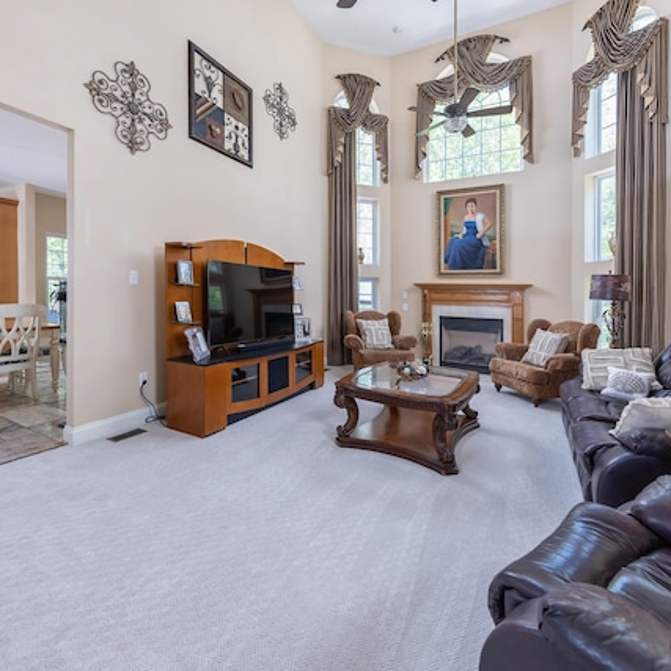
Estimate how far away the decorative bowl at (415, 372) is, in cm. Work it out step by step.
Opposite edges: (398, 374), (428, 368)
Physical span ≈ 26.6 cm
Span in the image = sqrt((428 - 398)^2 + (374 - 368)^2) = 31 px
Focal length ≈ 430 px
Distance from the camera = focal length * physical span / span in the image = 430 * 26.6 / 31 = 369.0 cm
